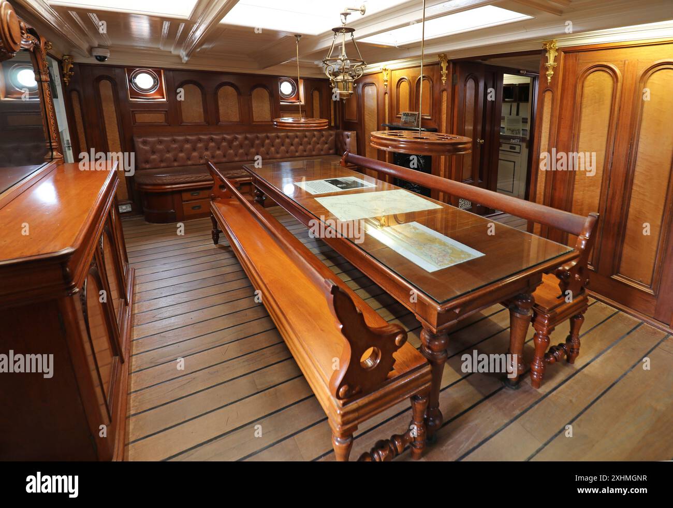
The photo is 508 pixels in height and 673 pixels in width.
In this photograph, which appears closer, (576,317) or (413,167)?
(576,317)

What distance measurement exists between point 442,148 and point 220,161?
5.35 metres

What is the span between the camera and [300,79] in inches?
273

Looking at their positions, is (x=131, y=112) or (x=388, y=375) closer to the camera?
(x=388, y=375)

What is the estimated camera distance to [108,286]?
6.98 feet

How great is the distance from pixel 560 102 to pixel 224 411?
147 inches

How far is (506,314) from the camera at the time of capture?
10.1 ft

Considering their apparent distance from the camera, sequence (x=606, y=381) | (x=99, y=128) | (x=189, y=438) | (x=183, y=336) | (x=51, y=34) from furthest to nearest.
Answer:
(x=99, y=128), (x=51, y=34), (x=183, y=336), (x=606, y=381), (x=189, y=438)

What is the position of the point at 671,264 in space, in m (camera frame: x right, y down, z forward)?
(2.50, 0.08, 2.84)

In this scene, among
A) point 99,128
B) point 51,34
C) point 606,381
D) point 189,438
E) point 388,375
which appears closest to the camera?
point 388,375

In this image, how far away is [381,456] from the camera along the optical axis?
5.60ft

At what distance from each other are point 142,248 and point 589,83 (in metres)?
4.86

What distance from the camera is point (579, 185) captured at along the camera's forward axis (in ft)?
11.4

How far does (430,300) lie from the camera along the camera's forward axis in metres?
1.61

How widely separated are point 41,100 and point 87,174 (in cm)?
89

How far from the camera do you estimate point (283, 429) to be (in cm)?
199

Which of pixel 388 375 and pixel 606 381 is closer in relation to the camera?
pixel 388 375

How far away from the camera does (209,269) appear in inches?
154

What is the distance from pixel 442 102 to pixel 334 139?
2.77 m

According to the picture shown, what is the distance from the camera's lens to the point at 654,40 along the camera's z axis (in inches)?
108

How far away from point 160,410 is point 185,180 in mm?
4039

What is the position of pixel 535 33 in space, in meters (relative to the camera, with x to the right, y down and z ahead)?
(1.74, -1.93, 3.33)

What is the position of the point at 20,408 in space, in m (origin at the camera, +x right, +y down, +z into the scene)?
(-1.13, 0.55, 1.35)
